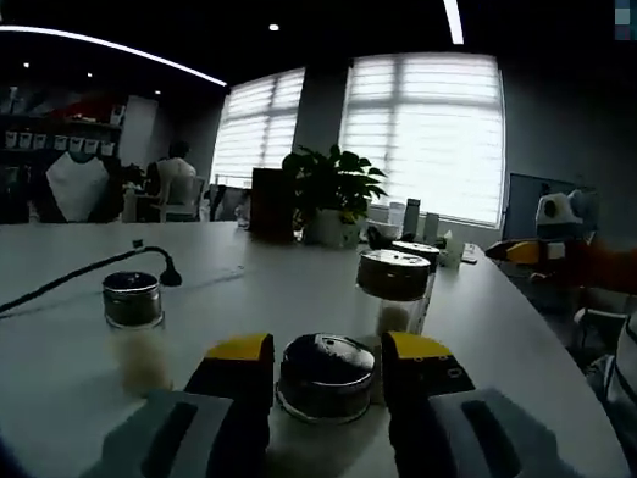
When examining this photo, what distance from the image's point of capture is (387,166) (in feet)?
8.106

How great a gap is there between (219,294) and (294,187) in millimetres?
617

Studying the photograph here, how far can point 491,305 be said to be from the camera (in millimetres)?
420

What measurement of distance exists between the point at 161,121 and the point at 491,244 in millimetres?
5841

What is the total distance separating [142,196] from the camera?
223.5 cm

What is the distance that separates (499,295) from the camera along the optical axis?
0.487m

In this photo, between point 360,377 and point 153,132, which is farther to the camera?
point 153,132

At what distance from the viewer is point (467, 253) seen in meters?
1.165

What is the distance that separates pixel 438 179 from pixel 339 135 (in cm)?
119.1

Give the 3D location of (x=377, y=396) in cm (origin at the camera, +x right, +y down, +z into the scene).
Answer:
(4.7, 13.2, 17.9)

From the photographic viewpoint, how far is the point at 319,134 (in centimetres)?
283.6

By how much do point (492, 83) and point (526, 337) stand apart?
265.9cm

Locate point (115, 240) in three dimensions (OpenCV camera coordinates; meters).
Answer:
(-0.515, 0.015, 0.498)

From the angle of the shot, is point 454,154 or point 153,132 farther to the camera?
point 153,132

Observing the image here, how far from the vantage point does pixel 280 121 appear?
3226 millimetres

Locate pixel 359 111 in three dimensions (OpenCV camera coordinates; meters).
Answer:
(0.449, -1.419, 2.585)

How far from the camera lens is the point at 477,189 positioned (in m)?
2.010

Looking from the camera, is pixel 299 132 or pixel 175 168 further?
pixel 299 132

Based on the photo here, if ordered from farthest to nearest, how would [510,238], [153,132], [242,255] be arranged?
[153,132] → [510,238] → [242,255]

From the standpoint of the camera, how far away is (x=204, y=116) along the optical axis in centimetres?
410.7

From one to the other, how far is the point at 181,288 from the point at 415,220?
99.5cm

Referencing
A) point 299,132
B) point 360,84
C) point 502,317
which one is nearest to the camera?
point 502,317

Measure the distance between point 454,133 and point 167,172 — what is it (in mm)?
2826
